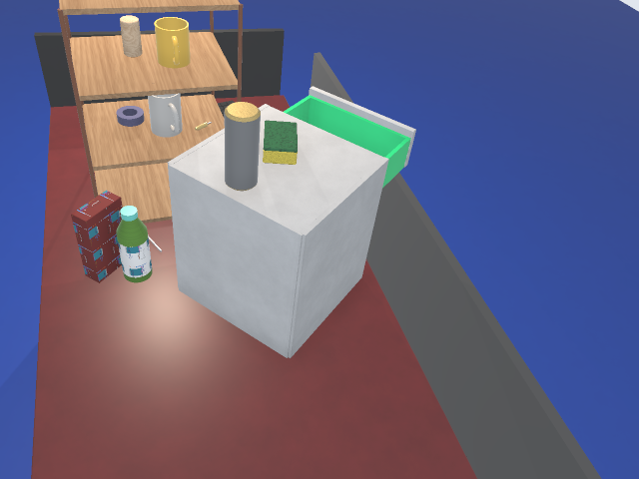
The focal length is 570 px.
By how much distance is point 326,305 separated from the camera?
111.1 centimetres

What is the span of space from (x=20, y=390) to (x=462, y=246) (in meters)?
1.813

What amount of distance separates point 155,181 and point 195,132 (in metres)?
0.189

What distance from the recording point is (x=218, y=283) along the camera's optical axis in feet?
3.473

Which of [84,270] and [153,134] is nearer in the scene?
[84,270]

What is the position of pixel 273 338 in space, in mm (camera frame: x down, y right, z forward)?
(183, -85, 1053)

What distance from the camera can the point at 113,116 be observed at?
1.293 m

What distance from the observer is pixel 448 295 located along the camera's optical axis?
1.128m

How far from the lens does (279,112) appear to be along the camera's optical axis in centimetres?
110.9

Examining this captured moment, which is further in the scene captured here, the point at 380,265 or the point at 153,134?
the point at 380,265

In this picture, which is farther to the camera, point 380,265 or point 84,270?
point 380,265

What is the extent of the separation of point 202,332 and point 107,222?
27.7 cm

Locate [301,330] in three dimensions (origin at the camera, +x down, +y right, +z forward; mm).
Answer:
(166, -33, 1043)

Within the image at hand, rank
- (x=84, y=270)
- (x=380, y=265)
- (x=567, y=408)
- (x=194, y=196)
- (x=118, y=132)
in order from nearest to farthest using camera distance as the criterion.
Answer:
(x=194, y=196)
(x=84, y=270)
(x=118, y=132)
(x=380, y=265)
(x=567, y=408)

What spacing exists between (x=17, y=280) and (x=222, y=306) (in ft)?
4.652

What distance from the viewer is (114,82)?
3.588ft

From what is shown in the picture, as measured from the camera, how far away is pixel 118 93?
3.497 ft

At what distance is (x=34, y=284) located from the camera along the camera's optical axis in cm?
214.5

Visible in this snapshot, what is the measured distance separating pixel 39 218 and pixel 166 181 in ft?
4.259

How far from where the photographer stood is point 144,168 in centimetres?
142.2

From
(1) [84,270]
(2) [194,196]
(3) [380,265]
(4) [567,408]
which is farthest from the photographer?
(4) [567,408]

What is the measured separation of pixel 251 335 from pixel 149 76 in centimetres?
54.4

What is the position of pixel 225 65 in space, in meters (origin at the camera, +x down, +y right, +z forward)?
(-0.362, -0.196, 1.193)
